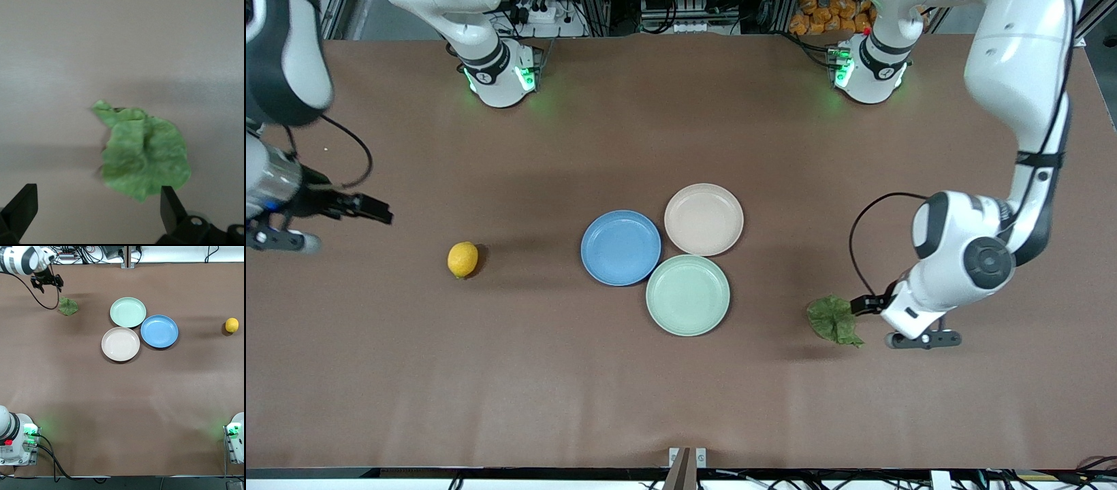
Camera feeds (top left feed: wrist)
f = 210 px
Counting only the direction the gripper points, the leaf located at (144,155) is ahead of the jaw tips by 0.09 m.
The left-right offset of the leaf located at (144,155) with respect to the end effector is 0.05 m right.
